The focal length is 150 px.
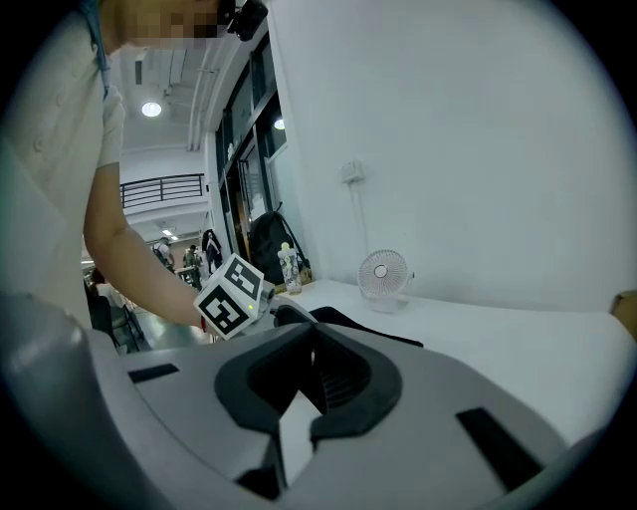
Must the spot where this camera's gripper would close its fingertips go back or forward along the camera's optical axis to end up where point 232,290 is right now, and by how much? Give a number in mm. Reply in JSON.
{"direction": "forward", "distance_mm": 46}

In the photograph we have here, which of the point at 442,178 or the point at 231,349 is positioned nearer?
the point at 231,349

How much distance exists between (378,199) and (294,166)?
556 mm

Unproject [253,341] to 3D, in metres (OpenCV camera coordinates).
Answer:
(-0.036, 0.052, 0.076)

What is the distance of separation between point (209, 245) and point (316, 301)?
366.2cm

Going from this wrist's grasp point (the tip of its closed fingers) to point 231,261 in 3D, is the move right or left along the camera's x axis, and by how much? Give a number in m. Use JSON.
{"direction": "left", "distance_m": 0.106}

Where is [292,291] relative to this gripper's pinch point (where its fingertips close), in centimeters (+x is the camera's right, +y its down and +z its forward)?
(-10.3, 13.4, 57.2)

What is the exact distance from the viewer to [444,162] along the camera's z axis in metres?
0.347

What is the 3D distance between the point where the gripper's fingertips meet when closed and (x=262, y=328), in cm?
11.0

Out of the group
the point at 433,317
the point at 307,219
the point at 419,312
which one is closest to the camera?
the point at 433,317

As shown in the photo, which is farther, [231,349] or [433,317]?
[433,317]

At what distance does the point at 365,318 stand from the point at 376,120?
72.3 centimetres

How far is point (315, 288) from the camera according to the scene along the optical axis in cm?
73.6

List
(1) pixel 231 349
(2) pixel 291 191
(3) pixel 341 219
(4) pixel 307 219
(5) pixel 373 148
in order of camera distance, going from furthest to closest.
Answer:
(2) pixel 291 191, (4) pixel 307 219, (3) pixel 341 219, (5) pixel 373 148, (1) pixel 231 349

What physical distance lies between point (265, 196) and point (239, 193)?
1581mm

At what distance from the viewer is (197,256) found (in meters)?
3.683

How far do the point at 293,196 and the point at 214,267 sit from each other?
114.29 inches

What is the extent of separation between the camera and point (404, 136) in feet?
1.350

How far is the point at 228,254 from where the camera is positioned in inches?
140.91

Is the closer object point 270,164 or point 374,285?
point 374,285

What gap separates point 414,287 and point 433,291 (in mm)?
71

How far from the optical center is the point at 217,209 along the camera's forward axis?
11.408 ft

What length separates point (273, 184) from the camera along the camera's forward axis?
1.722 m

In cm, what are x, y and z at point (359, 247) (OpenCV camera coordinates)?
(19.9, -1.6, 66.5)

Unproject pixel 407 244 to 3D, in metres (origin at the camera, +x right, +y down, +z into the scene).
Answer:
(0.336, -0.024, 0.500)

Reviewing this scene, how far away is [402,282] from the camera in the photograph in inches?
13.94

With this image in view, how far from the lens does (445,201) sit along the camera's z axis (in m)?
0.375
